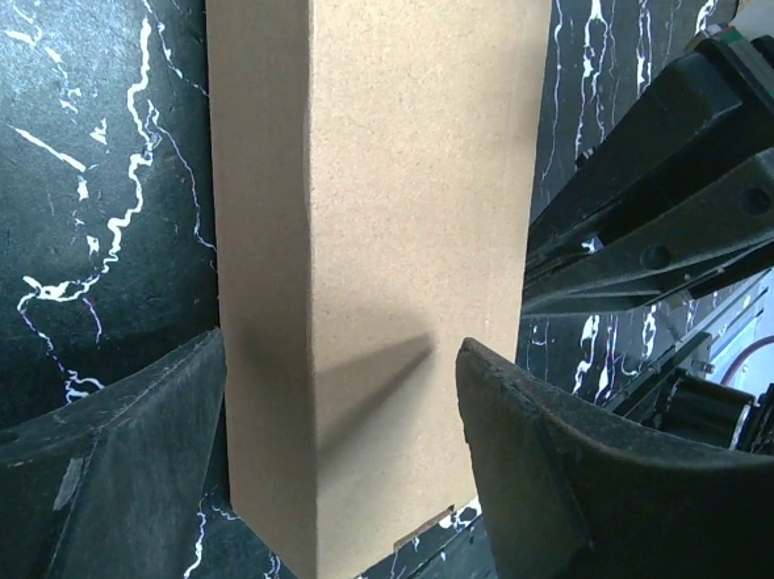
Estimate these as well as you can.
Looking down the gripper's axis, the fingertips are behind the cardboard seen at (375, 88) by 32 millimeters.
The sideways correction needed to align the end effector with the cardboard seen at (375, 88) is 9 millimeters to the right.
